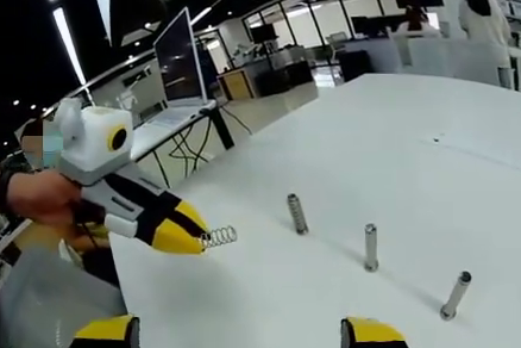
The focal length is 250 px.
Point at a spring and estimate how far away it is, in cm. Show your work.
Position in the image: (220, 236)
Edge pixels: (201, 241), (236, 232)
Size in pixels = √((236 - 201)² + (241 - 232)²) = 36 px
True size ≈ 3.5 cm
Distance from the camera = focal length × true size / size in pixels = 250 × 3.5 / 36 = 24.3 cm
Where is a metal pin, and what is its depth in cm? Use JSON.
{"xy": [371, 231], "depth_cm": 20.6}
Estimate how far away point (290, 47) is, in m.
4.704
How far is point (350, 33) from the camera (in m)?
4.301
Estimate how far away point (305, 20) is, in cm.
454.1
